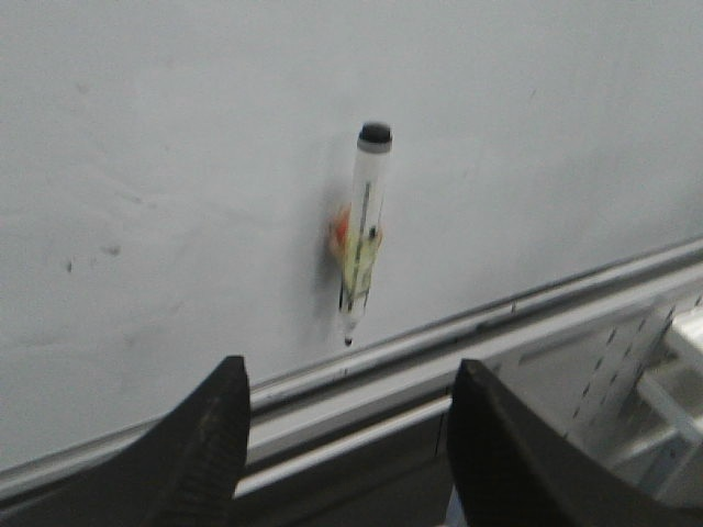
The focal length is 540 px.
Along the gripper frame's vertical axis, how far is the whiteboard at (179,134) from where the gripper points?
[A] down: 1.4 inches
[B] up: 1.4 inches
[B]
How much space is there between your fingertips and the marker?
[A] 20.5 inches
[B] 5.7 inches
[C] 13.4 inches
[D] 8.7 inches
[B]
What left-right shift would put the TCP in line with the whiteboard?
[A] left: 2.6 inches
[B] right: 2.6 inches
[A]
